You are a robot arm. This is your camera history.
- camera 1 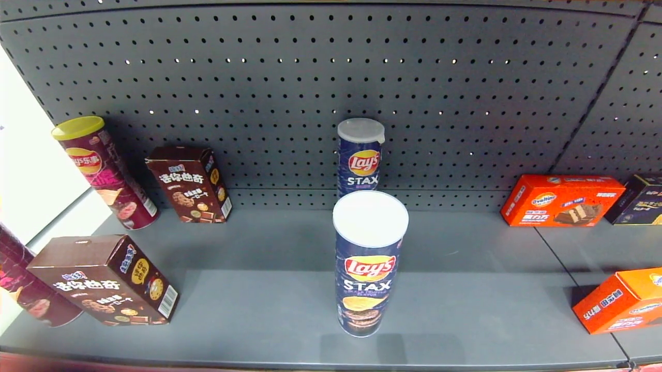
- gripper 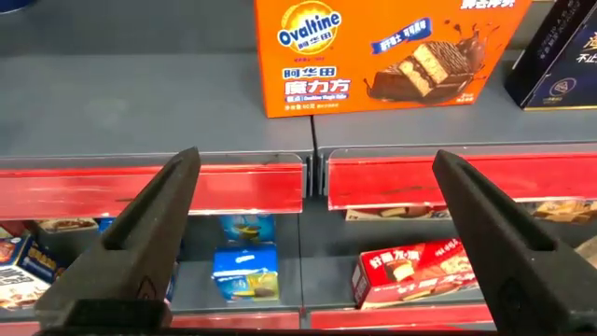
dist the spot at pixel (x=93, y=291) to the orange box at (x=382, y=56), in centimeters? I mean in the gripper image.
23.1
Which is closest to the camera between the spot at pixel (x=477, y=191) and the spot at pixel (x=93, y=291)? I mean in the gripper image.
spot at pixel (x=93, y=291)
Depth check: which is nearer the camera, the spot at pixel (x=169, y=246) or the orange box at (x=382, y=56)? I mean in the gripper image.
spot at pixel (x=169, y=246)
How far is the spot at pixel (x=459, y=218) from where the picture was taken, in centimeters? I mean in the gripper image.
10.5
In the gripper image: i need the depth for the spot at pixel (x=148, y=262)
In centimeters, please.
7.9
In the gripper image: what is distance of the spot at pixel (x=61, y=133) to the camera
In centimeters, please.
24.6
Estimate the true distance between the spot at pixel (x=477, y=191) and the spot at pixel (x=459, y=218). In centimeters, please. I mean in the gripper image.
1.3
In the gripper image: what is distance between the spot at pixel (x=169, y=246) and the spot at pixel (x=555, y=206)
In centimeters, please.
78.2
